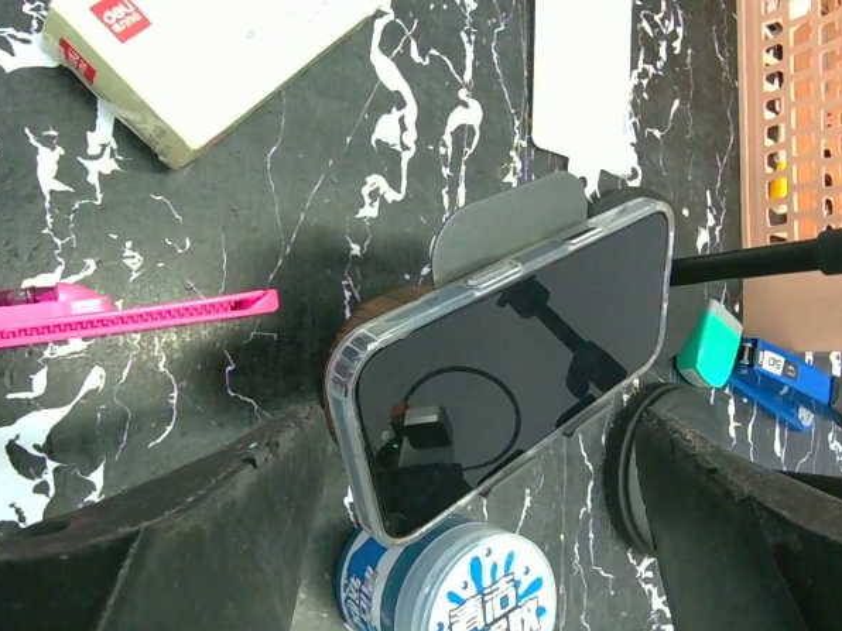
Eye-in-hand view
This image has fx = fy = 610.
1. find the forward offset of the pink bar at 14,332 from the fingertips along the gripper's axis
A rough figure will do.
roughly 4cm
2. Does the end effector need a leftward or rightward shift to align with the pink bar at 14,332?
left
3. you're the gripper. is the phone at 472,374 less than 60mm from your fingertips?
yes
